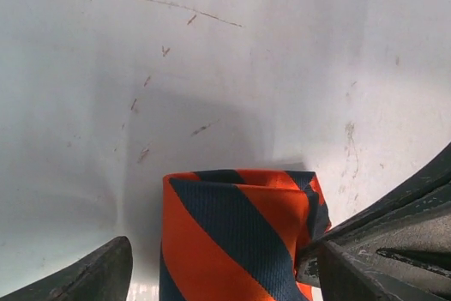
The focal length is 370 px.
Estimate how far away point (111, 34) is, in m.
0.140
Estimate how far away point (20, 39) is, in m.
0.122
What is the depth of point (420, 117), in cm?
31.0
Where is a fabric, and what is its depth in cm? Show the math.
Position in the image: (243, 214)
Edge pixels: (160, 255), (294, 259)
Size in the image = √((294 - 160)² + (259 - 255)²) = 134 px
Actual size ≈ 5.4 cm
Distance from the camera = focal length × actual size / size in the image = 370 × 5.4 / 134 = 14.9 cm
